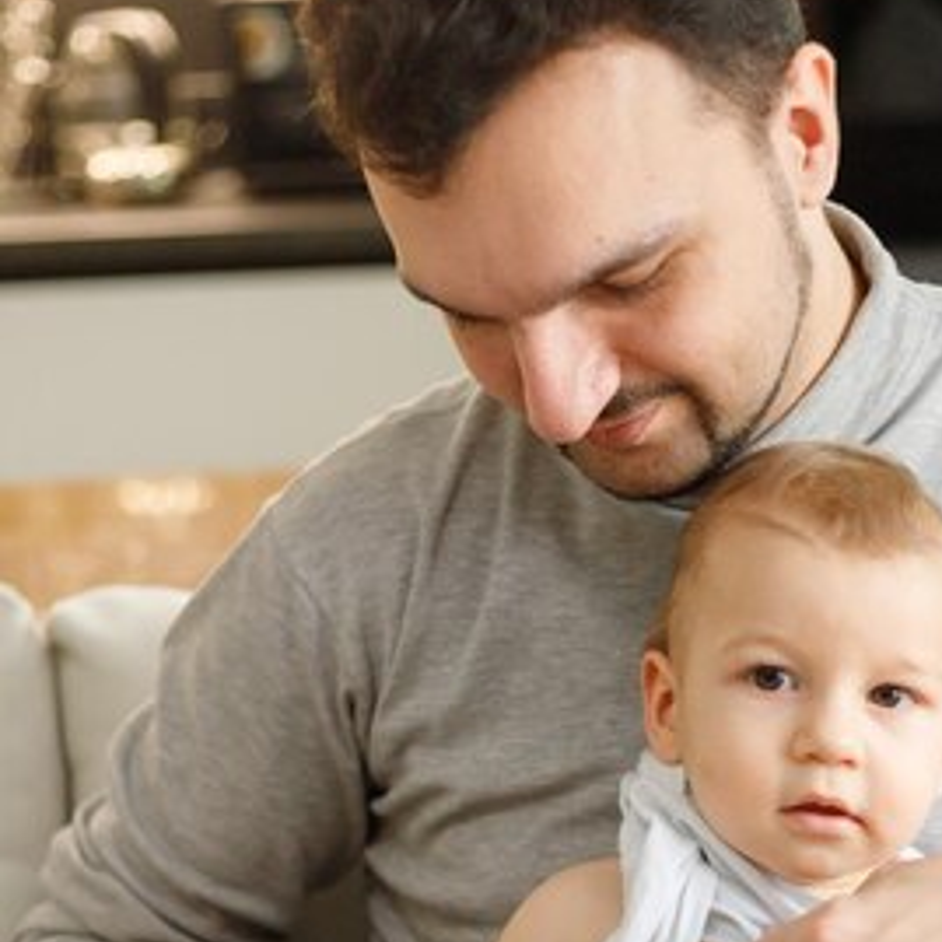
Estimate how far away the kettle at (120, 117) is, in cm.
428.5
